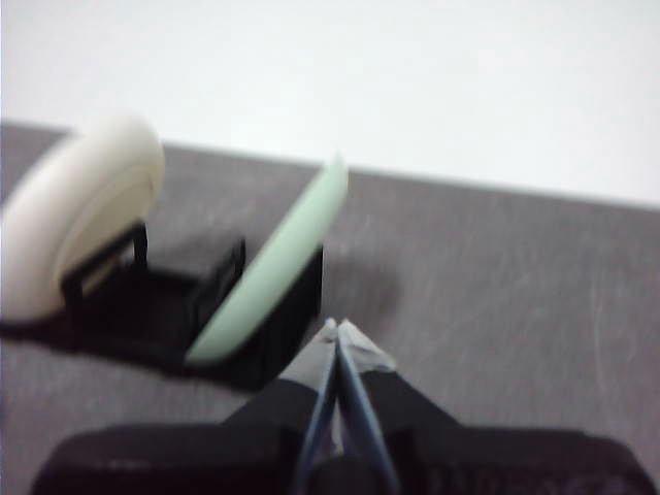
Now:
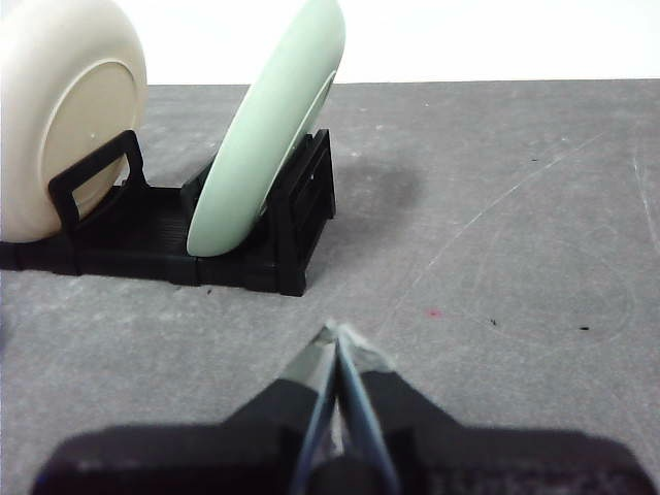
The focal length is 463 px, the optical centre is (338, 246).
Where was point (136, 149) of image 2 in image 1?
[143, 237]
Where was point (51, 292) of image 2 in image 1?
[47, 373]
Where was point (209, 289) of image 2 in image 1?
[196, 386]
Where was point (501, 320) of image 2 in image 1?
hidden
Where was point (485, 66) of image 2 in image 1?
[470, 169]
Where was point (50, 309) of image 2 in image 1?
[45, 391]
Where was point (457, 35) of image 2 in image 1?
[447, 140]
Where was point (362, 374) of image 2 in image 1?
on the gripper
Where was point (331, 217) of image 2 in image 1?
[316, 314]
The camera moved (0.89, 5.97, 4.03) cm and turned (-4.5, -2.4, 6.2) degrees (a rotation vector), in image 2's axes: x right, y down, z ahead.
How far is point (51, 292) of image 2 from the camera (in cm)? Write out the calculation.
Same point in image 1: (47, 373)
Lens distortion: small
With the camera's turn undone = (47, 373) rotated by (4.5, 2.4, -6.2) degrees = (92, 360)
Parallax in y = 360 - 292 = 68 px
Pixels from centre = 360 - 246 = 114 px
Depth = (focal length × move down - pixels from centre × move ahead) / parallax = (463 × 5.97 - 114 × 4.03) / 68 = (2764.11 - 459.42) / 68 = 2304.69 / 68 = 33.9 cm
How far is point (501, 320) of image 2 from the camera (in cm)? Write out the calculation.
Same point in image 1: hidden, so can't triangulate
Depth ≈ 29.4 cm
